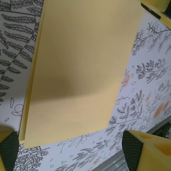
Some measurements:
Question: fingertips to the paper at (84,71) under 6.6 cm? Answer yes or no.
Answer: Yes

